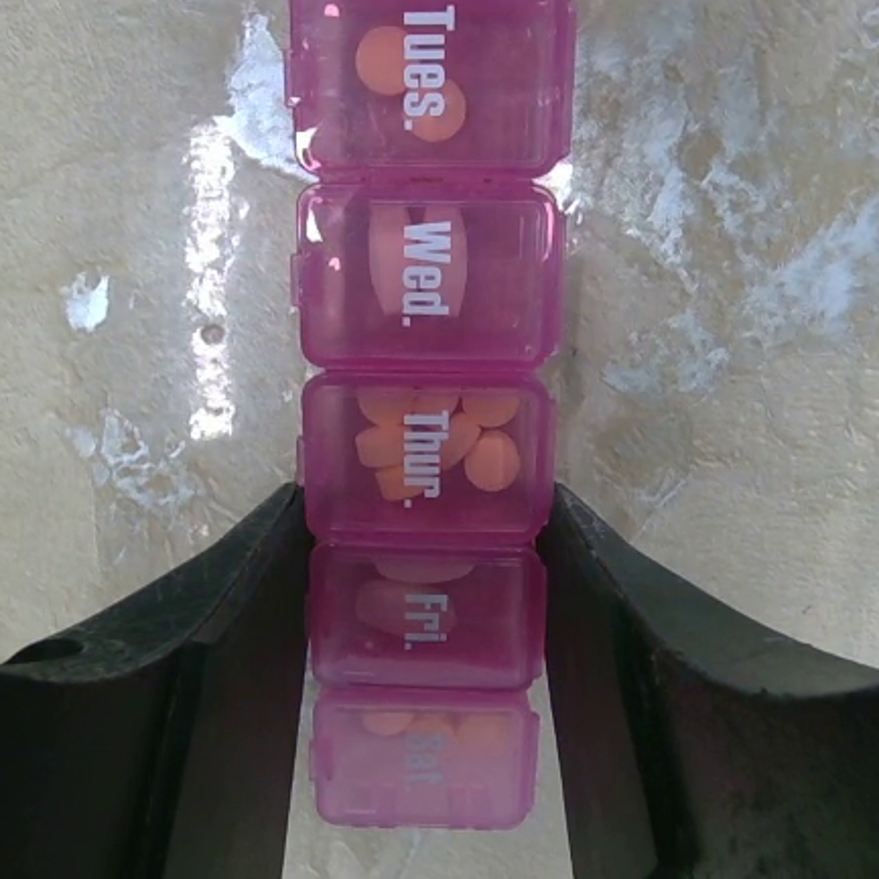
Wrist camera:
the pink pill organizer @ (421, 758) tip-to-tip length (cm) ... 4.0
